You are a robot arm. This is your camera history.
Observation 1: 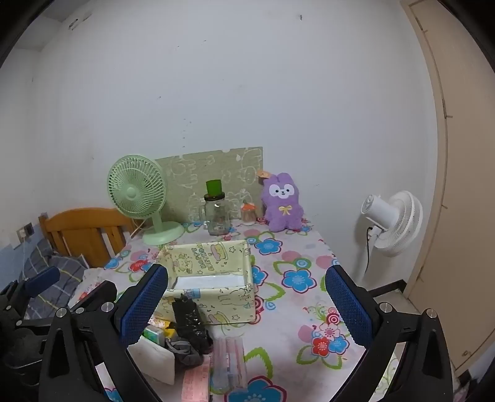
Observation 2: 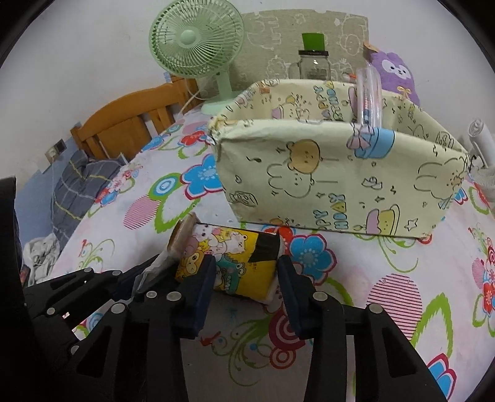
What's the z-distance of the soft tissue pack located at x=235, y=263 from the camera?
Around 12.6 centimeters

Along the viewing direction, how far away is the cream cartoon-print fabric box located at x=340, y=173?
Around 10.6 centimeters

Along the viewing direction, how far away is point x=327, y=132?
Around 8.8 centimeters

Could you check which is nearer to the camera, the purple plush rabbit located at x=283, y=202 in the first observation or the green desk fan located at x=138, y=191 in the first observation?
The green desk fan

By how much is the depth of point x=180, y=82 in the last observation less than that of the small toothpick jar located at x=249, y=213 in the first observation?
20.7 centimeters

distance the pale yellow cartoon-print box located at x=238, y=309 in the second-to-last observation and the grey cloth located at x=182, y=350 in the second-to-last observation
Around 11.9 centimeters

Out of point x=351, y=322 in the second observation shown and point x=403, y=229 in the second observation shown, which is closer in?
Point x=351, y=322 in the second observation shown

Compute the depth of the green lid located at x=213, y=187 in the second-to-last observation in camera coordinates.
Around 61.7 centimeters

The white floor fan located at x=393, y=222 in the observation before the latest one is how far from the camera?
Around 59.7 centimeters

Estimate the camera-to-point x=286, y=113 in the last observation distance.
Around 22.0 centimeters

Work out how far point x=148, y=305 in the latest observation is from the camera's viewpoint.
Around 7.0 centimeters

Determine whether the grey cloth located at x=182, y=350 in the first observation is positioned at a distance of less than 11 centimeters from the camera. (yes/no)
No

